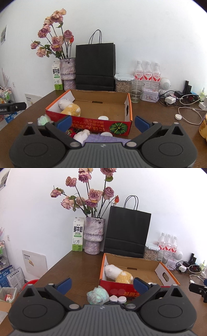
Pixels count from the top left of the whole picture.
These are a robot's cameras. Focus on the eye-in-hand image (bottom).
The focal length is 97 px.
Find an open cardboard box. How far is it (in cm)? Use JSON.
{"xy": [161, 267], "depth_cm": 45.8}
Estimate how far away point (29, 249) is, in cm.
85.8
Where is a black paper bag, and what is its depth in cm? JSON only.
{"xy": [127, 232], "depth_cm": 56.3}
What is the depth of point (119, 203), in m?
0.60
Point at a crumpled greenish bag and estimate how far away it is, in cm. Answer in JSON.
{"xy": [97, 295], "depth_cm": 25.8}
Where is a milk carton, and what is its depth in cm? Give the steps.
Location: (77, 235)
Endpoints: (76, 251), (79, 217)
Size in pixels = √((79 - 76)² + (251 - 217)²) = 34 px
True size ≈ 23.3 cm
Distance = focal length × true size / size in pixels = 97 × 23.3 / 34 = 66.5 cm
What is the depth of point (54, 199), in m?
0.64
